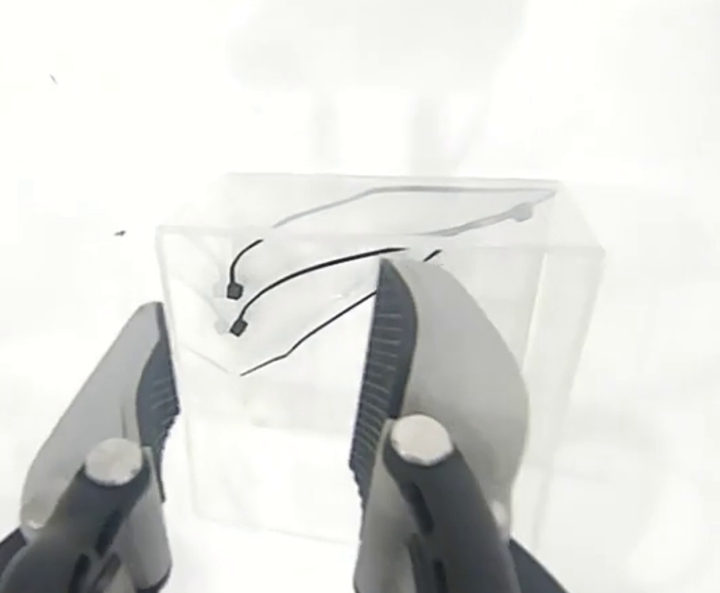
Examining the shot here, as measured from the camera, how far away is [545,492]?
0.658 feet

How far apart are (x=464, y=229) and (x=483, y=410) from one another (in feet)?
0.255

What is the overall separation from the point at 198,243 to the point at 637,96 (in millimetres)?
116

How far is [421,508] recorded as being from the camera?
0.264ft

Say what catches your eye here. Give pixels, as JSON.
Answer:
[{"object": "clear box", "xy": [558, 341]}]

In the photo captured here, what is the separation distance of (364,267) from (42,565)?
0.394 feet

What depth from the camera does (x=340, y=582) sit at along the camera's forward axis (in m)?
0.235

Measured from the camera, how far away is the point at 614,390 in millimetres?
181

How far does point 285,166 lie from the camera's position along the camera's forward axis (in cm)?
16.2

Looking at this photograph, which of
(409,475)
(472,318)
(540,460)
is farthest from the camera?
(540,460)

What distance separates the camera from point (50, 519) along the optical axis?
7.4cm

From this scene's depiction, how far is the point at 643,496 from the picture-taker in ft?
0.643

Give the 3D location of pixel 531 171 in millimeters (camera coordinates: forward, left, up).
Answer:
(156, -40, 30)

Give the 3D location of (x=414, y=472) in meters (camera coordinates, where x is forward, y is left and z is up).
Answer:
(0.084, -0.007, -0.024)

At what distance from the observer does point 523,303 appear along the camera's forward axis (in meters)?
0.172

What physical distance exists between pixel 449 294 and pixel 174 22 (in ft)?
0.331

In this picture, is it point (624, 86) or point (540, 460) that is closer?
point (624, 86)

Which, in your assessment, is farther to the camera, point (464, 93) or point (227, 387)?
point (227, 387)
